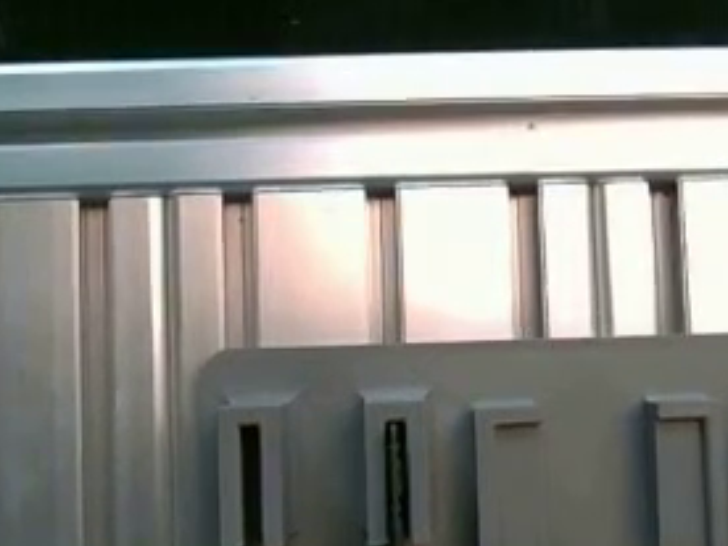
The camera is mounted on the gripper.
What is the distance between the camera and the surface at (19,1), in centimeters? 112.9 cm
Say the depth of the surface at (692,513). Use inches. 10.6 in
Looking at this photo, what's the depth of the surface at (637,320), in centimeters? 28.7 cm
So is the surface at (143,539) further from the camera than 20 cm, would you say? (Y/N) Y
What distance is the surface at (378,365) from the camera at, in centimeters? 28.0 cm
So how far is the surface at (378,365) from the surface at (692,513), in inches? 3.6 in
